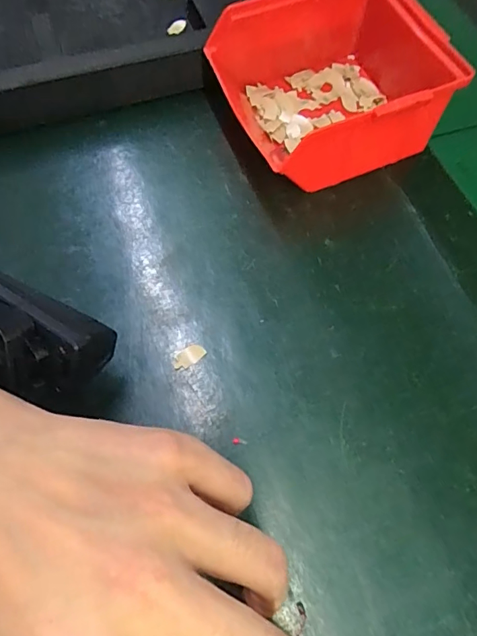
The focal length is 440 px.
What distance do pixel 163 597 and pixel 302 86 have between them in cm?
33.0

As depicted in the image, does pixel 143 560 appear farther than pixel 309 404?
No

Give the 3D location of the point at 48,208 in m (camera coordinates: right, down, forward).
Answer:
(-0.127, -0.073, 0.294)

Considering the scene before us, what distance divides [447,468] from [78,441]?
0.188m

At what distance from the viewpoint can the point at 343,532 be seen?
0.223 meters

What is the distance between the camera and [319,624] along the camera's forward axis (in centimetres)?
20.8

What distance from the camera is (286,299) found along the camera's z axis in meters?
0.270

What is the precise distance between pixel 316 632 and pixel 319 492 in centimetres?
5.8

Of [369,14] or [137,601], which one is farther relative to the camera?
[369,14]

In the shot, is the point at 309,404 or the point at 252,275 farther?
the point at 252,275

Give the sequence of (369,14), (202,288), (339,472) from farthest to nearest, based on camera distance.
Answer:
(369,14), (202,288), (339,472)

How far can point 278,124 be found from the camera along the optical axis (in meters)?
0.318

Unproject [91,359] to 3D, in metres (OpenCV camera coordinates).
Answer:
(-0.069, 0.019, 0.208)

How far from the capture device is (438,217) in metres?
0.289

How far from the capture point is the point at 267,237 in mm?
289

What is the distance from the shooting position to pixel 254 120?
1.030 ft

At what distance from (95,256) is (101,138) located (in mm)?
102

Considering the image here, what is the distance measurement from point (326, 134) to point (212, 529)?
0.206 metres

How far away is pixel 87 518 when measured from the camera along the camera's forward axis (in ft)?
0.463

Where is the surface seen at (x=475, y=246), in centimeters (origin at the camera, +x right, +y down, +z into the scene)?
(15.5, -4.7, 28.3)

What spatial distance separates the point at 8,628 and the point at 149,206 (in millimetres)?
232

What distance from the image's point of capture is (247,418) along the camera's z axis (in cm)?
24.2

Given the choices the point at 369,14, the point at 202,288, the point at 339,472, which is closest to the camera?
the point at 339,472
